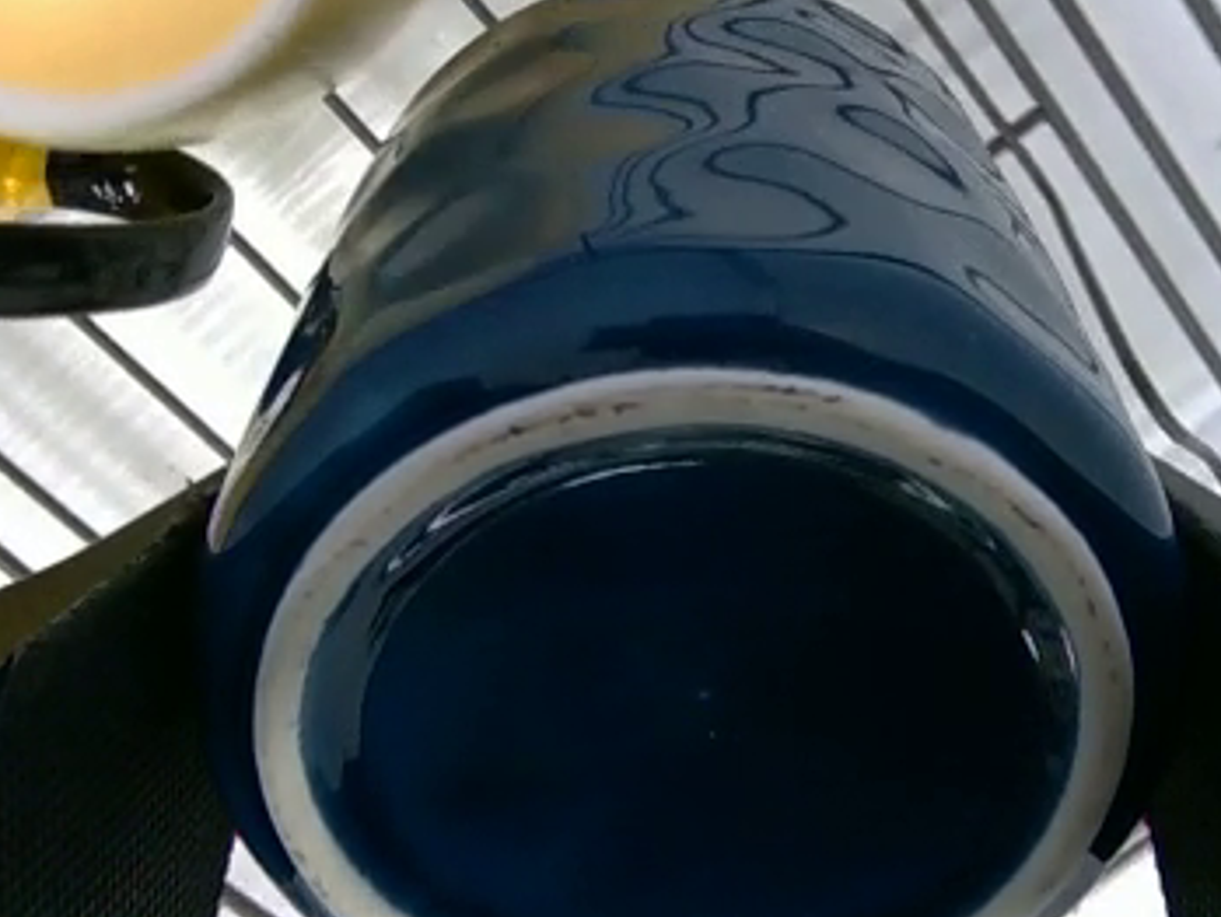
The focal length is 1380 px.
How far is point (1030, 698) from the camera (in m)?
0.108
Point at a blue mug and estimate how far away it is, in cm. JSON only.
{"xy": [694, 617], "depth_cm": 10.6}
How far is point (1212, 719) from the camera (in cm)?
11.2
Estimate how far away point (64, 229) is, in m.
0.178
